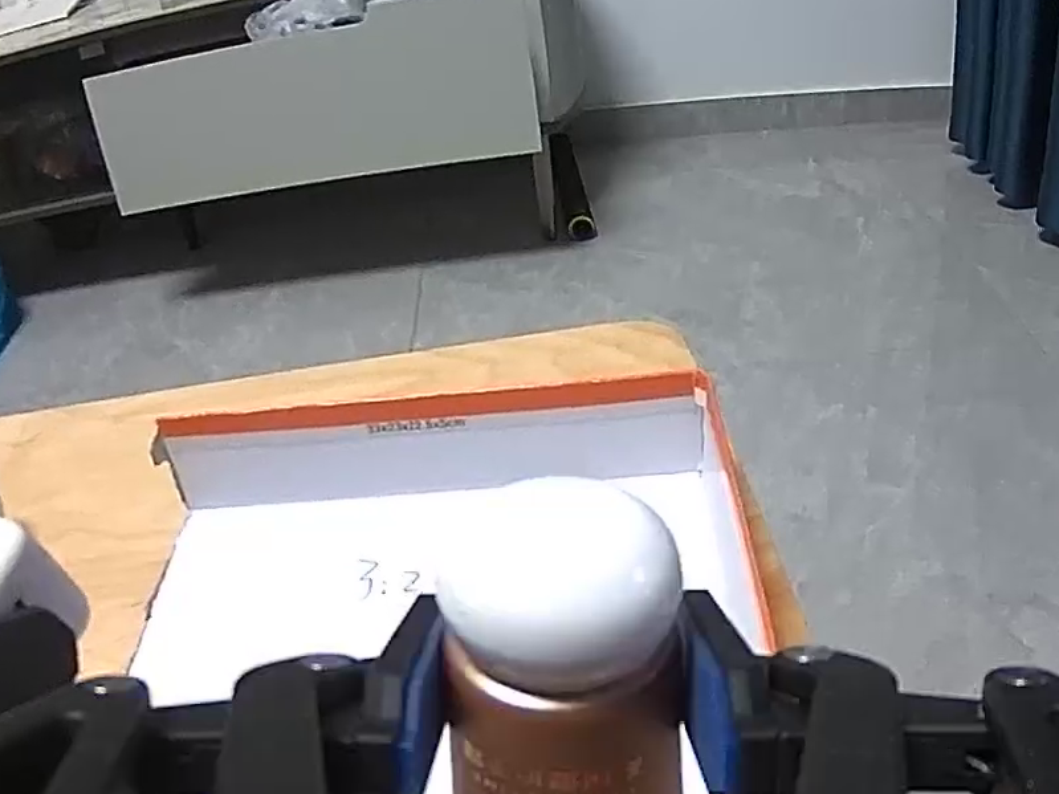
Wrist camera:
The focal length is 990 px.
1. If the items were numbered upward starting from the bottom of the picture, which of the white router or the brown bottle near column 567, row 788 gets the smaller number?
the brown bottle
2. To drag a selection box from the center of the white router to the center of the brown bottle near column 567, row 788 in top-origin pixel coordinates, would the y displacement be negative or positive?
positive
3. Was the camera aimed too far right to have the white router centred?
yes
4. For a person standing where the camera is and facing the same way, which hand, right or left, is nearer to the white router?
left
5. Which half of the picture (right or left) would you mask so that the part of the low TV cabinet near column 313, row 98 stays visible?
right
